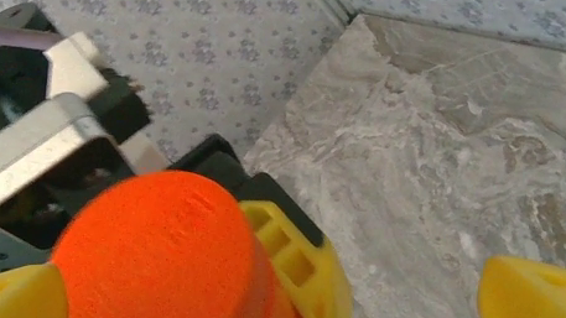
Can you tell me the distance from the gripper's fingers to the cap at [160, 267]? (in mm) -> Around 30 millimeters
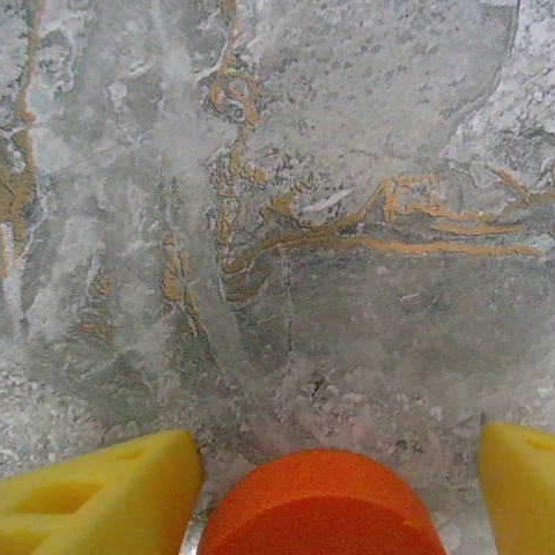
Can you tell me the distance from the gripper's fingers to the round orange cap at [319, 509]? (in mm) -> Around 18 millimeters
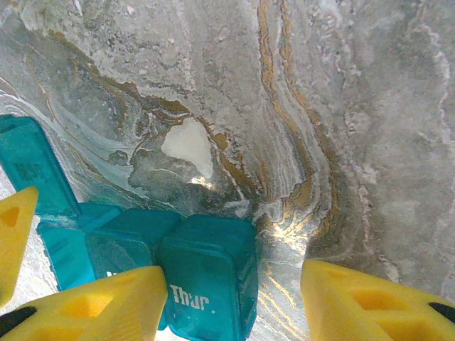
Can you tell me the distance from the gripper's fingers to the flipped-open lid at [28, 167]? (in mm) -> Around 83 millimeters
